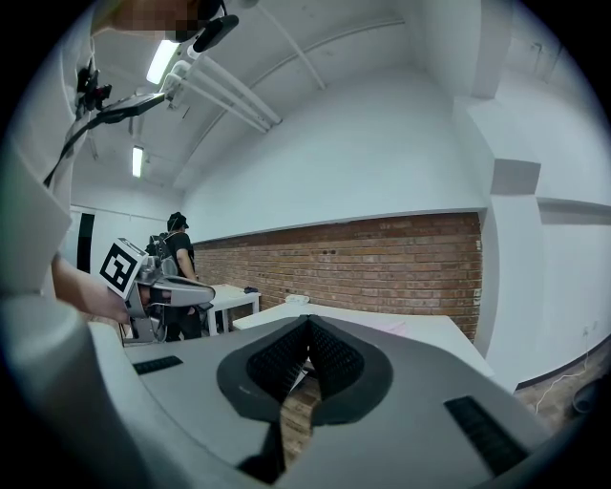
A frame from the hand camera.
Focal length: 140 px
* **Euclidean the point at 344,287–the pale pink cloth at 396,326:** 464 mm
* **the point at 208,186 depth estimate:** 2317 mm
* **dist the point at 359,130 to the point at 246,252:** 1710 mm
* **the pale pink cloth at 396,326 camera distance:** 661 mm
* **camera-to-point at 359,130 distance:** 936 mm
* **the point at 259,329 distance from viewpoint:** 87 mm
